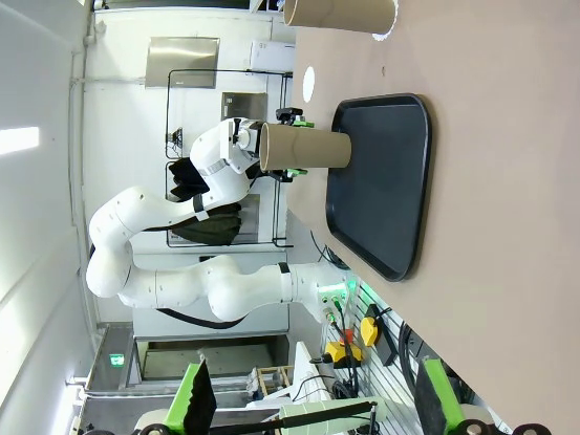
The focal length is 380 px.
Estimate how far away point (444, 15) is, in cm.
37.9
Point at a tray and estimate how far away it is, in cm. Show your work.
Location: (376, 196)
Edges: (370, 265), (384, 96)
Apparent size = sqrt((384 - 370)^2 + (265 - 96)^2) = 170 px
Actual size: about 26.5 cm
Distance from the camera = focal length * actual size / apparent size = 380 * 26.5 / 170 = 59.2 cm
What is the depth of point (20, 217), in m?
2.422
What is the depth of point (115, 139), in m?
3.810
